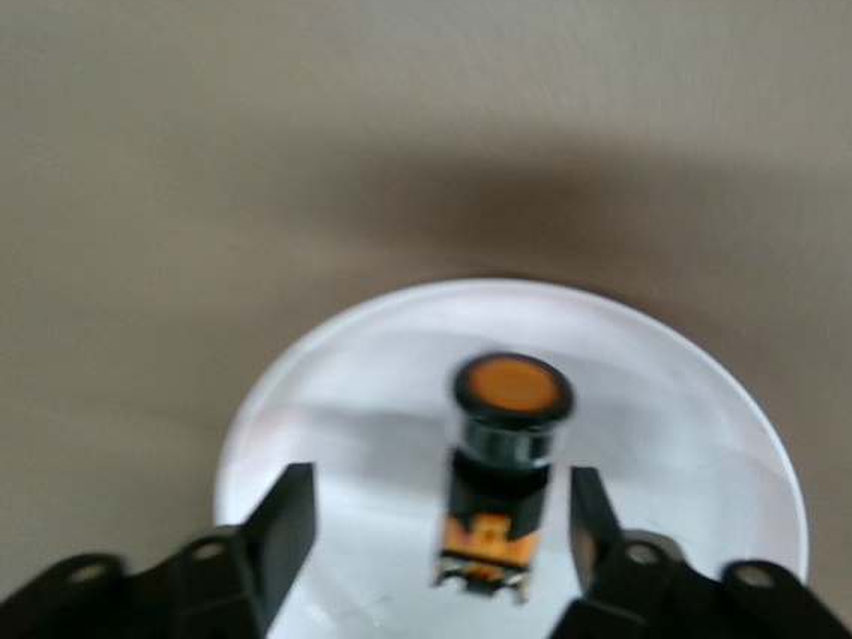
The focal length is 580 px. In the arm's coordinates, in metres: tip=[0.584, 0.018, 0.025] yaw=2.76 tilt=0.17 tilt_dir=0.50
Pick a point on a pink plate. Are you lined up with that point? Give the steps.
Pink plate: at (376, 367)
Where the gripper would land: (446, 492)
Error right in the image ≈ -0.023 m
Error up in the image ≈ 0.031 m
Image right, in the arm's axes = (cos(yaw), sin(yaw)) = (cos(2.76), sin(2.76)) = (-0.928, 0.372)
Image up, in the arm's axes = (-sin(yaw), cos(yaw)) = (-0.372, -0.928)
Move = error right * image right + error up * image up = -0.023 * (-0.928, 0.372) + 0.031 * (-0.372, -0.928) = (0.010, -0.037) m
Goal = tip + move = (0.584, 0.018) + (0.010, -0.037) = (0.594, -0.019) m
Distance to move = sqrt(0.010^2 + (-0.037)^2) = 0.038 m
Lined up (within 0.02 m)? 0.038 >= 0.02, so no
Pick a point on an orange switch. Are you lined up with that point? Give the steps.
Orange switch: at (508, 474)
Where the gripper would land: (446, 492)
Error right in the image ≈ 0.019 m
Error up in the image ≈ 0.013 m
Image right, in the arm's axes = (cos(yaw), sin(yaw)) = (cos(2.76), sin(2.76)) = (-0.928, 0.372)
Image up, in the arm's axes = (-sin(yaw), cos(yaw)) = (-0.372, -0.928)
Move = error right * image right + error up * image up = 0.019 * (-0.928, 0.372) + 0.013 * (-0.372, -0.928) = (-0.022, -0.005) m
Goal = tip + move = (0.584, 0.018) + (-0.022, -0.005) = (0.562, 0.013) m
Distance to move = sqrt((-0.022)^2 + (-0.005)^2) = 0.023 m
Lined up (within 0.02 m)? 0.023 >= 0.02, so no
